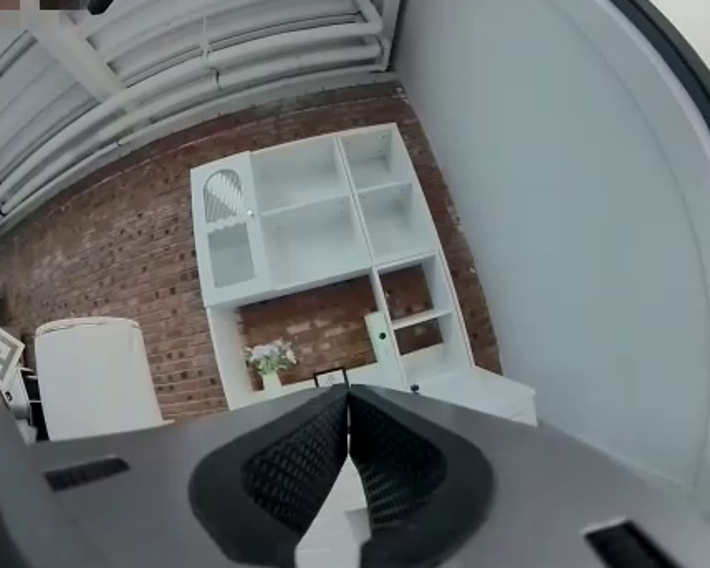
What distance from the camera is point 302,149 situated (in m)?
1.09

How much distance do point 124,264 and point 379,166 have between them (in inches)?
67.14

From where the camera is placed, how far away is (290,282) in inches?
38.40

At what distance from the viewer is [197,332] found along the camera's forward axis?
4.064 ft

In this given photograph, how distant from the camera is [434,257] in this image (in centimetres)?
102.6

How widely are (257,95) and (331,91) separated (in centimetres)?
51.8

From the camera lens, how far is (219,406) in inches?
47.44

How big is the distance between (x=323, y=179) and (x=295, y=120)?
558 mm

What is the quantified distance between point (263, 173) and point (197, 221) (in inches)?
16.90

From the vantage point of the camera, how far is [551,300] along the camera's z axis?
0.88 m

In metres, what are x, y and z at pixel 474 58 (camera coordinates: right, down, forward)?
(0.535, -0.982, 0.793)

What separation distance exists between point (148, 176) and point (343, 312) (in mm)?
1615

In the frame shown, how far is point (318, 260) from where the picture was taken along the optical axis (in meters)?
1.23

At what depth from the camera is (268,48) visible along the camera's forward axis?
96.8 centimetres

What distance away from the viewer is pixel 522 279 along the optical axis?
1.02 m

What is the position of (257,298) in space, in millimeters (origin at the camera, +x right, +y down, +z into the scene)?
(-435, 70, 1071)

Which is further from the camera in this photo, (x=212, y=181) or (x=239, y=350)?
(x=239, y=350)

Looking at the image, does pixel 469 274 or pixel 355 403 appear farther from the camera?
pixel 469 274

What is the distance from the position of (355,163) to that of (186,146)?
118.2 centimetres

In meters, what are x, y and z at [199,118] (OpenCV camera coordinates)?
(-1.092, -1.143, 1.355)

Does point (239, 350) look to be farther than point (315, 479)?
Yes

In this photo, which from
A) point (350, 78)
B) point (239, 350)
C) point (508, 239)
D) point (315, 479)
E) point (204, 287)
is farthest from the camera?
point (350, 78)

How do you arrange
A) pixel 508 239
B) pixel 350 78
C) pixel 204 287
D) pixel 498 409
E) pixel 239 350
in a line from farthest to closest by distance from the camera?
pixel 350 78 → pixel 239 350 → pixel 508 239 → pixel 204 287 → pixel 498 409
